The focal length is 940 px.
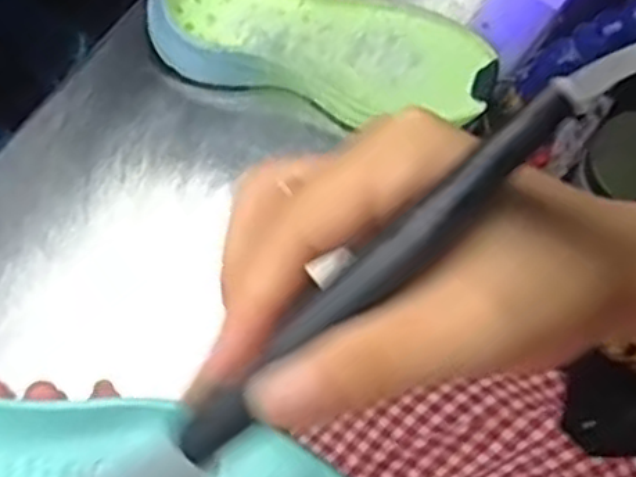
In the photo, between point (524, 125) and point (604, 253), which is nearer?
point (524, 125)

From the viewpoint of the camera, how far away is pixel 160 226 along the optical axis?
0.606 meters

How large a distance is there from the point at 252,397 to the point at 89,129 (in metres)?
0.441

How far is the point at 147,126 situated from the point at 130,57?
0.178 feet

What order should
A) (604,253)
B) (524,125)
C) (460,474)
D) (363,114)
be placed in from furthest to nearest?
(363,114)
(460,474)
(604,253)
(524,125)

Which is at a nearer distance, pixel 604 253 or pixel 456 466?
pixel 604 253

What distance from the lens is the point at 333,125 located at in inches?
24.65

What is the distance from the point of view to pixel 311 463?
293 millimetres

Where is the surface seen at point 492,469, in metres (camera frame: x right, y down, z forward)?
(0.098, 0.130, 0.546)

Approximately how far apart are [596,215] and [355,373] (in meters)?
0.075

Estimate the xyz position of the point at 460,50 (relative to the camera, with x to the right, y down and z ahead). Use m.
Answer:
(0.092, -0.122, 0.609)

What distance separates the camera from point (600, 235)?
235 mm

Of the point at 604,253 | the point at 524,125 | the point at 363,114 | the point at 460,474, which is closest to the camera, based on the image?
the point at 524,125

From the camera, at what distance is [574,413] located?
1.089ft

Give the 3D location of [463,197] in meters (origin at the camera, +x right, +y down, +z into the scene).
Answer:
(0.032, -0.009, 0.212)

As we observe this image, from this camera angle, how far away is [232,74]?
604 millimetres

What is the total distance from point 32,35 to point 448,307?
653mm

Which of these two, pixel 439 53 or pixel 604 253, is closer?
pixel 604 253

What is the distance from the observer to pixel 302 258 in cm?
21.6

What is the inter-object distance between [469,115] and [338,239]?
401mm

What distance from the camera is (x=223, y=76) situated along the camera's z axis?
1.993 feet

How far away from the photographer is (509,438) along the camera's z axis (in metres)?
0.559

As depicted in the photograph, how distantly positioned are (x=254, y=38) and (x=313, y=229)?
1.316 ft
